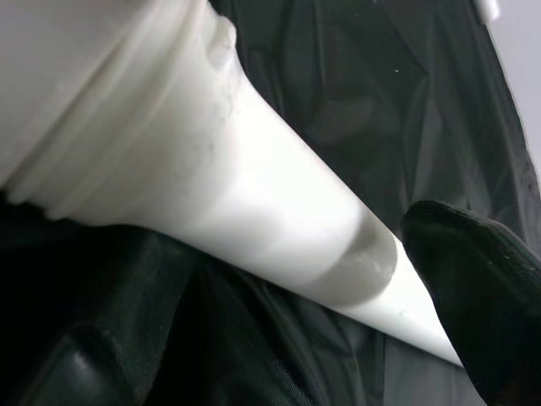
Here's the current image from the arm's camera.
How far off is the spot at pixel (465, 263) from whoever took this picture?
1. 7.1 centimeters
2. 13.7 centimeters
1
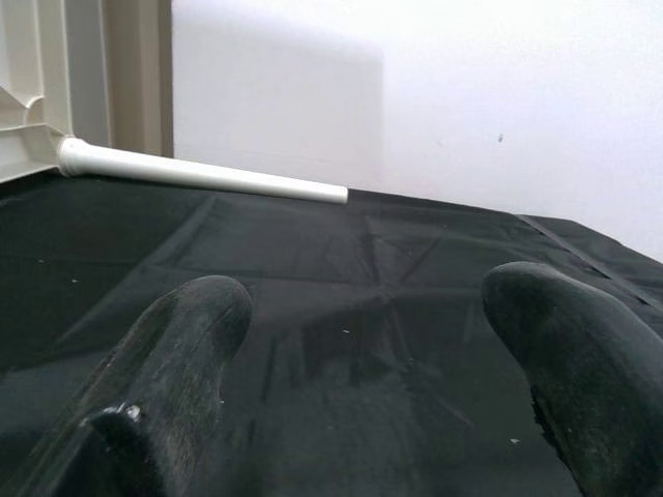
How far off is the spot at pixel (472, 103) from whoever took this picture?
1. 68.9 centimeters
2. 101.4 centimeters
1
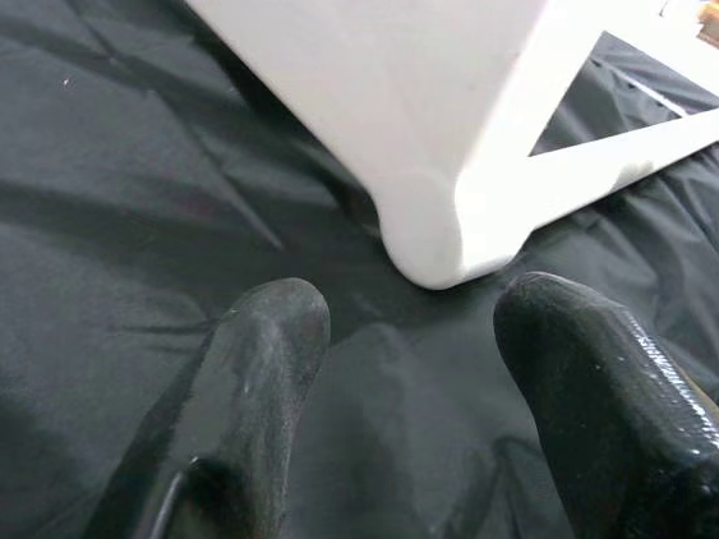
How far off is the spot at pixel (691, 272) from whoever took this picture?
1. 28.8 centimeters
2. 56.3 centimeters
1
